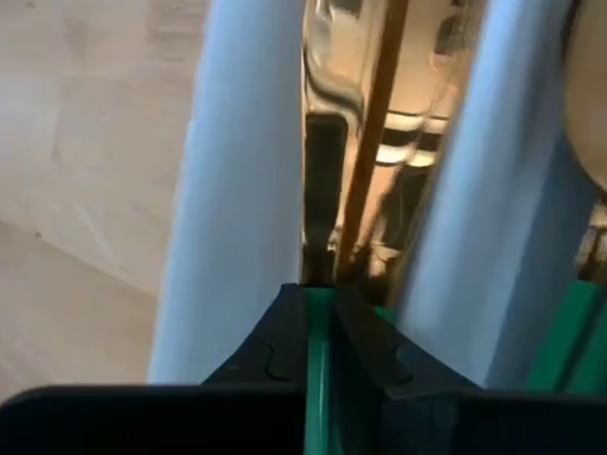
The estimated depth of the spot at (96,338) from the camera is 0.198 metres.
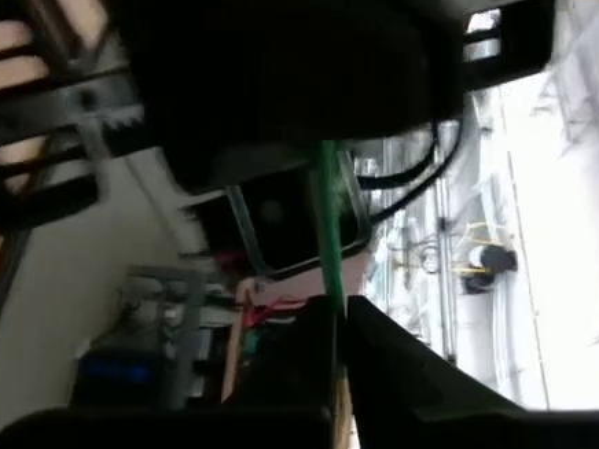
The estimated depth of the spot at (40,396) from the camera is 2.095 metres.
